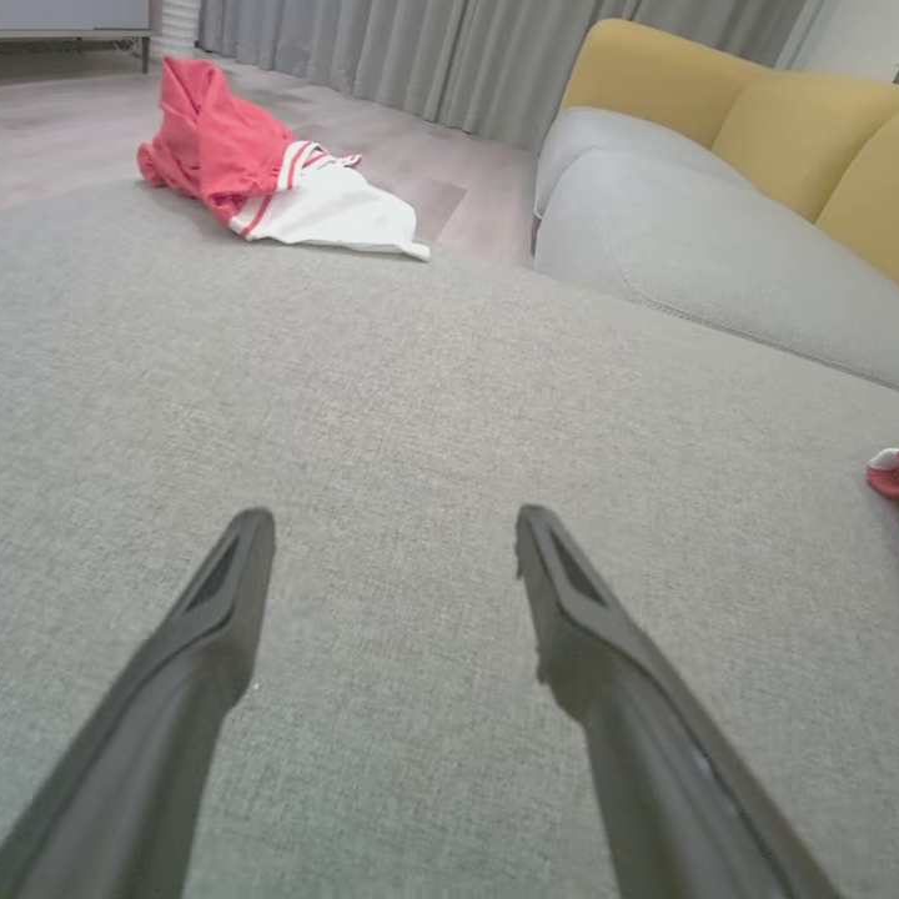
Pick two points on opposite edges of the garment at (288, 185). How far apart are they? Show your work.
Actual span: about 18.1 cm
Endpoints: (163, 113), (407, 254)
Apparent span = sqrt((407 - 163)^2 + (254 - 113)^2) = 282 px
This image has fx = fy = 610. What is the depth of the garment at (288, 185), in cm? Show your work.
Distance = focal length * actual span / apparent span = 610 * 18.1 / 282 = 39.2 cm
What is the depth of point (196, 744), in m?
0.071
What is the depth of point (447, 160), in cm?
261.5
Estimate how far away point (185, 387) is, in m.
0.240
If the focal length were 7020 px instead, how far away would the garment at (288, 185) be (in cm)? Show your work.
Distance = focal length * actual span / apparent span = 7020 * 18.1 / 282 = 450.6 cm
